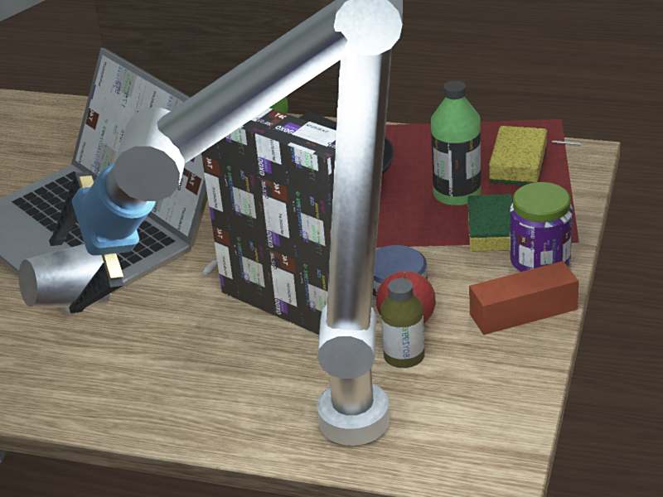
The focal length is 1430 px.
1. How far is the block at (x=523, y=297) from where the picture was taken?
1.81 meters.
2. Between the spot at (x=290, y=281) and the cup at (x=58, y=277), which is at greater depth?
The spot at (x=290, y=281).
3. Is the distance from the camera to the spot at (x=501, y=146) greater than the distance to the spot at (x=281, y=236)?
Yes.
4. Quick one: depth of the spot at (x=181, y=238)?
2.02 meters.
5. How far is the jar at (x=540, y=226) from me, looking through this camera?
1.86 meters.
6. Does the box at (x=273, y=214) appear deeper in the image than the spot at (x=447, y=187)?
No.
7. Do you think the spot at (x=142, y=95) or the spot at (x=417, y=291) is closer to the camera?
The spot at (x=417, y=291).
